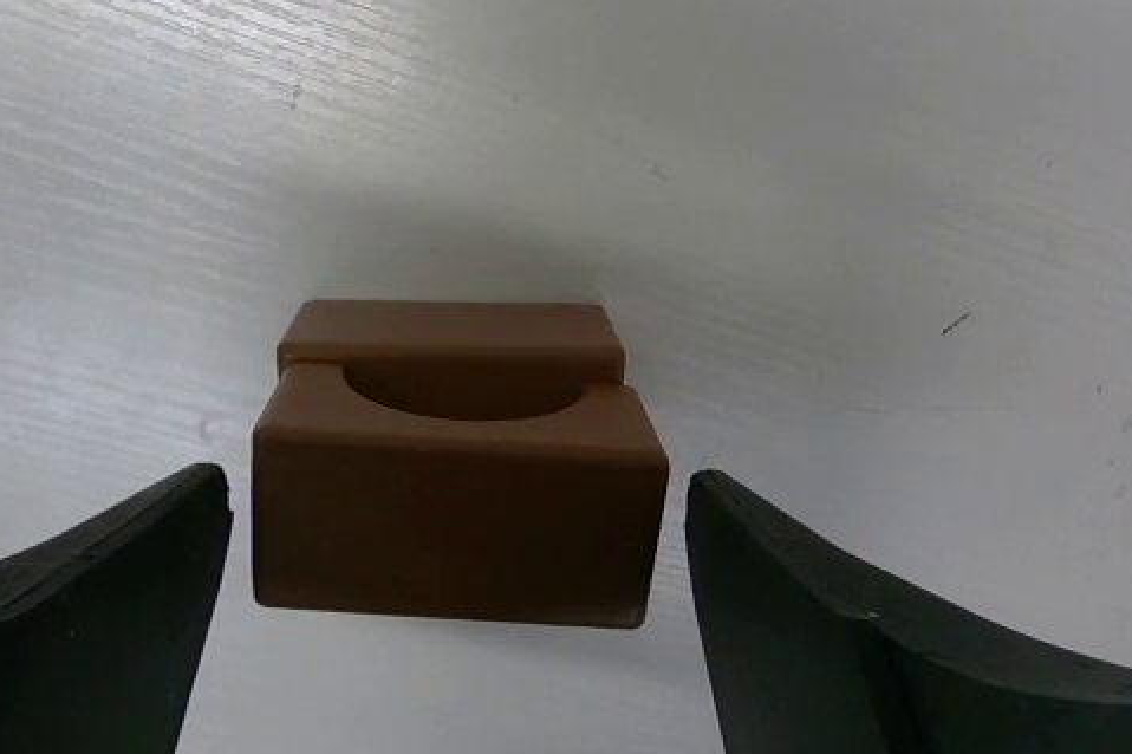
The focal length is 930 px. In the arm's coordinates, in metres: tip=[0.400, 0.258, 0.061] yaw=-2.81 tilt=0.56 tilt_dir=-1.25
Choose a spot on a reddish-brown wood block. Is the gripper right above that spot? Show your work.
Reddish-brown wood block: pixel (459, 459)
Where the gripper would land: (452, 488)
Error right in the picture ≈ 0.002 m
Error up in the picture ≈ 0.012 m
Picture right, in the arm's axes = (cos(yaw), sin(yaw)) = (cos(-2.81), sin(-2.81)) = (-0.946, -0.326)
Picture up, in the arm's axes = (-sin(yaw), cos(yaw)) = (0.326, -0.946)
Move = error right * picture right + error up * picture up = 0.002 * (-0.946, -0.326) + 0.012 * (0.326, -0.946) = (0.002, -0.012) m
Goal = tip + move = (0.400, 0.258) + (0.002, -0.012) = (0.402, 0.246) m
Length of the move = sqrt(0.002^2 + (-0.012)^2) = 0.012 m
Lined up (within 0.02 m)? 0.012 < 0.02, so yes
